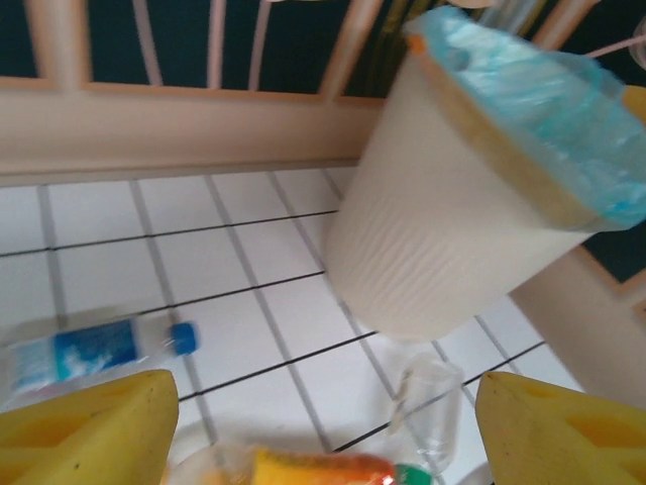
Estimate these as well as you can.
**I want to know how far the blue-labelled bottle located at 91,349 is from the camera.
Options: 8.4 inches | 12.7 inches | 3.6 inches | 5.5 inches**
12.7 inches

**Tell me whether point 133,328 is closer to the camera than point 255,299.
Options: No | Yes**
Yes

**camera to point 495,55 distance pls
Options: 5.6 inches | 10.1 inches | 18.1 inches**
18.1 inches

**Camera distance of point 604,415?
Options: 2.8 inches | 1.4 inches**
2.8 inches

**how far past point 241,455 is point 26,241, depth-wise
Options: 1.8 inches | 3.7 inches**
3.7 inches

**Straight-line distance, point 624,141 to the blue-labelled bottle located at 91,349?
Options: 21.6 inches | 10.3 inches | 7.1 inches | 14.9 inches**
21.6 inches

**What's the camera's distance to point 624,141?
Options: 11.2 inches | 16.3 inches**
16.3 inches

